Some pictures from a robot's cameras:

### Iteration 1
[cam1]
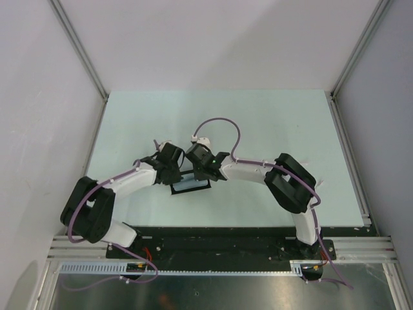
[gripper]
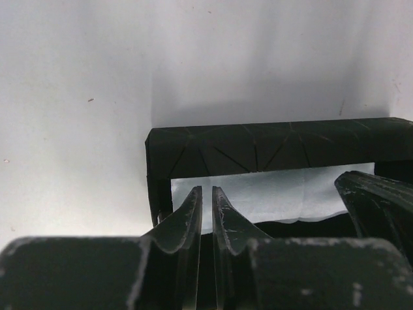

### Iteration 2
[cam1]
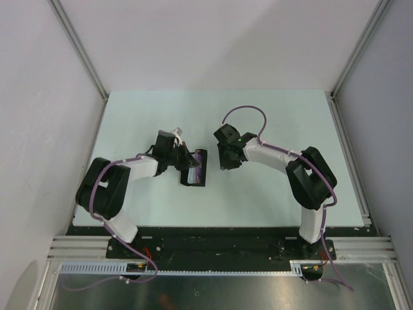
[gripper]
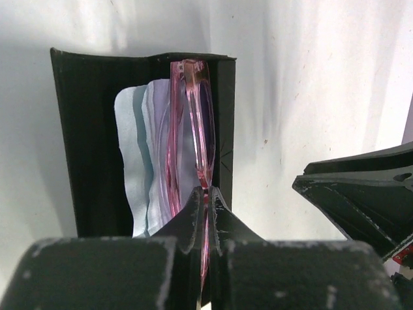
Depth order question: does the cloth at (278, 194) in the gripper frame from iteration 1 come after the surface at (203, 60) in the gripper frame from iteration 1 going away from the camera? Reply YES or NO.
YES.
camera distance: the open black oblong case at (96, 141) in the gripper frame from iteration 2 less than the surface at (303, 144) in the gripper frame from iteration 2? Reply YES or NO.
YES.
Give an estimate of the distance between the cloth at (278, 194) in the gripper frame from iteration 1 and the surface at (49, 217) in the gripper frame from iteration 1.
Approx. 147 mm.
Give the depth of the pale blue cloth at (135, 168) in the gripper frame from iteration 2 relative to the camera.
Approx. 134 mm.
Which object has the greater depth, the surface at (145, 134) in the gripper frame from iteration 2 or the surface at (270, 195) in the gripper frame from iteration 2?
The surface at (270, 195) in the gripper frame from iteration 2.
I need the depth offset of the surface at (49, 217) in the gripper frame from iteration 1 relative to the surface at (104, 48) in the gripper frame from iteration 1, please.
Approx. 30 mm.
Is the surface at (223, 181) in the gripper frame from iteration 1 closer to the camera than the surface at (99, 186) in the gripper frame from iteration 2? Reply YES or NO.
NO.
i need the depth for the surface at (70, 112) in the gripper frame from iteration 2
Approx. 116 mm.
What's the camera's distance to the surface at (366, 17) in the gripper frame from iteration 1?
Approx. 143 mm.
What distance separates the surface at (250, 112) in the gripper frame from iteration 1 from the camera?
Approx. 153 mm.
